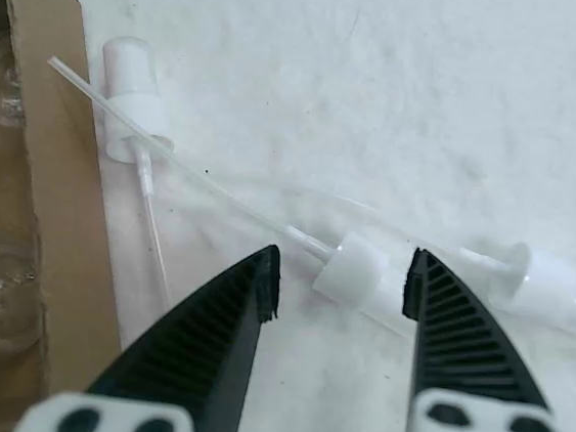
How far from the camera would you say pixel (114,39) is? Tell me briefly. Estimated at 7.8 inches.
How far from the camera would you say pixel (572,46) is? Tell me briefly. Estimated at 7.1 inches.
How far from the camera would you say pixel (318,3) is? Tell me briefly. Estimated at 7.6 inches.
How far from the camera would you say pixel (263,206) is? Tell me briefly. Estimated at 7.0 inches.
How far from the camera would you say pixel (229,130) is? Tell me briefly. Estimated at 7.3 inches.
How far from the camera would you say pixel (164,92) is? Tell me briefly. Estimated at 7.5 inches.
